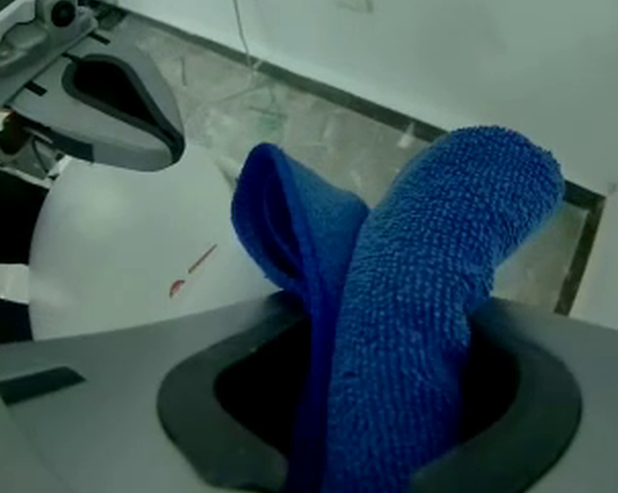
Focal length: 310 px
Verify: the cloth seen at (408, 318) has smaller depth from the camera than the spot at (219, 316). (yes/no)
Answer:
Yes
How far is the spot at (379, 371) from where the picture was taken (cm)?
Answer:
About 6.9 cm
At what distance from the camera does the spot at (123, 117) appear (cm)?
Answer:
About 17.4 cm
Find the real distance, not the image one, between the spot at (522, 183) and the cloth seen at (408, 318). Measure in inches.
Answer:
About 2.1 in
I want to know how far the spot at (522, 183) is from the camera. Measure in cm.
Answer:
About 7.6 cm
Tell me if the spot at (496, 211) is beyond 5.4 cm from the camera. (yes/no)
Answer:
Yes
